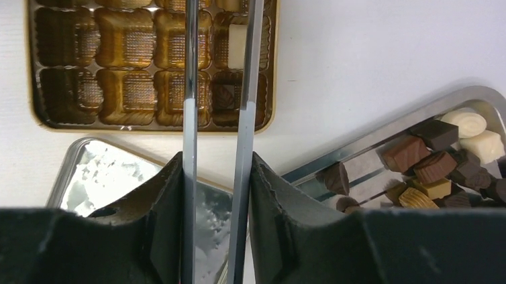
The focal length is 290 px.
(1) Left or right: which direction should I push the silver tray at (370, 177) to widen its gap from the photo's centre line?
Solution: right
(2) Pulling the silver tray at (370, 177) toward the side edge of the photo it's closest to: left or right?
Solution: right
